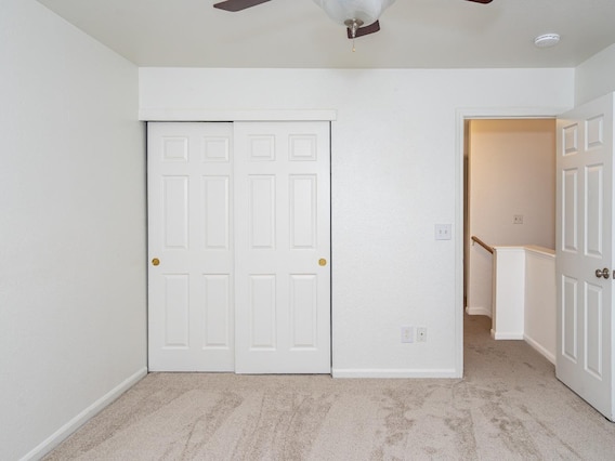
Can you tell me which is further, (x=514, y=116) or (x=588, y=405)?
(x=514, y=116)

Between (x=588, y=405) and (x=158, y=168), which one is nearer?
(x=588, y=405)

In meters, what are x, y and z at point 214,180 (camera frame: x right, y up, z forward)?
(-0.73, 0.40, 3.02)

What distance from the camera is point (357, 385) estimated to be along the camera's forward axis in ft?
9.11

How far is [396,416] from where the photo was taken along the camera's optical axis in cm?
233

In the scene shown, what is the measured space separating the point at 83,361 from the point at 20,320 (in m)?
0.57

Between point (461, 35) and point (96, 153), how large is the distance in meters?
2.40

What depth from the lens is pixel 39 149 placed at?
6.65 ft

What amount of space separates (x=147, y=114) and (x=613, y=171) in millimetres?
3137

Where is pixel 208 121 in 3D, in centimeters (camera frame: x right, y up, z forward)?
(-77, 85, 299)

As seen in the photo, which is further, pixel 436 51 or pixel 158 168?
pixel 158 168

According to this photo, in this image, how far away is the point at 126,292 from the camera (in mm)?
2788

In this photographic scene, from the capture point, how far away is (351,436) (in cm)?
214

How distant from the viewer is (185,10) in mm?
2083

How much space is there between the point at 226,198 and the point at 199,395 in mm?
1444

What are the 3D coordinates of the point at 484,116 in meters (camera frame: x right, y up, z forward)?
(1.35, 0.87, 2.85)

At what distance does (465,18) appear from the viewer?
83.0 inches

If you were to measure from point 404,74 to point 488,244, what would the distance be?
2.78 metres

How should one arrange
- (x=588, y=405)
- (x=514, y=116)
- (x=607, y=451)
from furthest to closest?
(x=514, y=116)
(x=588, y=405)
(x=607, y=451)

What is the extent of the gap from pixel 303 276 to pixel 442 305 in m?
1.09

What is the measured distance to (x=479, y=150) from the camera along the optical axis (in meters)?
4.66

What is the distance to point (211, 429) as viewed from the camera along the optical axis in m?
2.23

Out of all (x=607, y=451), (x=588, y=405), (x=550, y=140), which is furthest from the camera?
(x=550, y=140)
